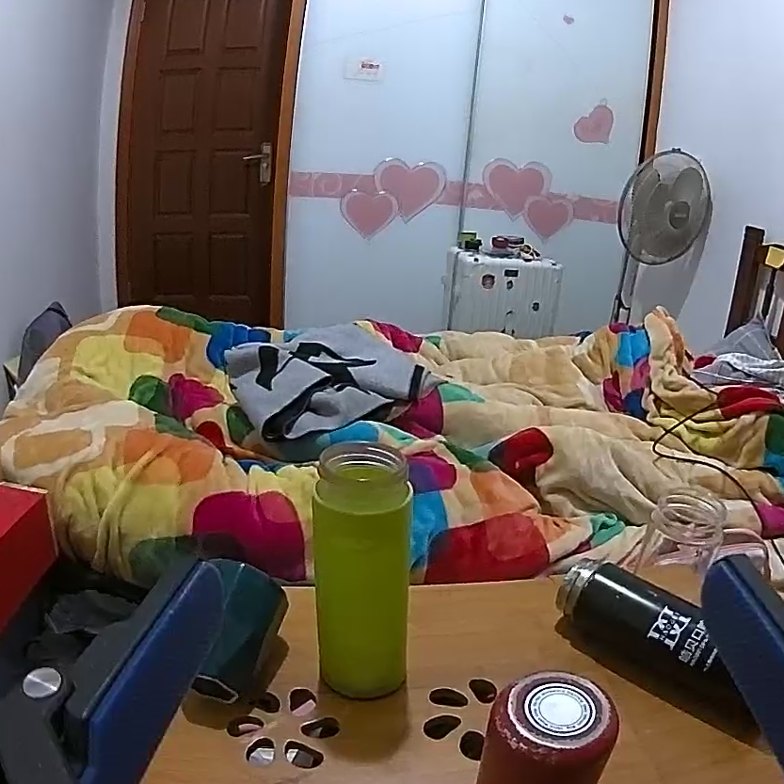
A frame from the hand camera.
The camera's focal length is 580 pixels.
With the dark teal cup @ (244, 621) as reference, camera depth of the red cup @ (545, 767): closer.
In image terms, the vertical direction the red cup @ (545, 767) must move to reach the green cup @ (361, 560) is up.
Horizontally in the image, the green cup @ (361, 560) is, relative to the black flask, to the left.
